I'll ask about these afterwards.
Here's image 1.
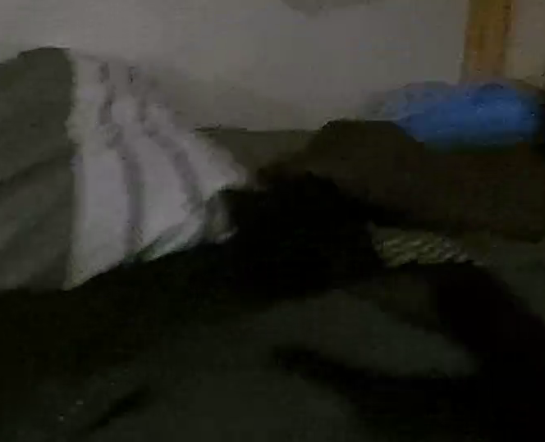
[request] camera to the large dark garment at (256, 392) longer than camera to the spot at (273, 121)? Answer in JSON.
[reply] {"estimate": false}
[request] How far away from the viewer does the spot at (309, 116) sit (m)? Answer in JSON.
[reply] {"estimate_m": 1.210}
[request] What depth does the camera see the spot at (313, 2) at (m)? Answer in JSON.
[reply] {"estimate_m": 1.129}
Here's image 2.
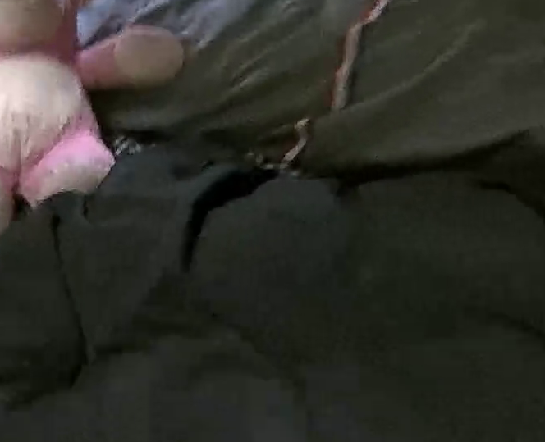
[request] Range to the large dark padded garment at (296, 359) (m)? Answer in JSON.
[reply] {"estimate_m": 0.177}
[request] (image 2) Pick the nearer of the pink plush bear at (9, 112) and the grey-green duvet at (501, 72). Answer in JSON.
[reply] {"estimate": "pink plush bear"}
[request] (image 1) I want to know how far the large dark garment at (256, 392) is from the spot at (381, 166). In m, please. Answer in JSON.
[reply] {"estimate_m": 0.568}
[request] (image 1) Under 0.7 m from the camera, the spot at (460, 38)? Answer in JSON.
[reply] {"estimate": false}
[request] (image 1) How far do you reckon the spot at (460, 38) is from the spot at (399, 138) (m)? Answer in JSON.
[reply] {"estimate_m": 0.692}
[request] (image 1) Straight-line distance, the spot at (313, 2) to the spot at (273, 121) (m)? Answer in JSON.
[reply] {"estimate_m": 0.310}
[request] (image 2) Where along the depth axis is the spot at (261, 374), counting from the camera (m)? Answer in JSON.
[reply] {"estimate_m": 0.170}
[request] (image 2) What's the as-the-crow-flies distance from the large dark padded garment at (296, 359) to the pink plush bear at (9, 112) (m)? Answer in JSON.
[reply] {"estimate_m": 0.331}
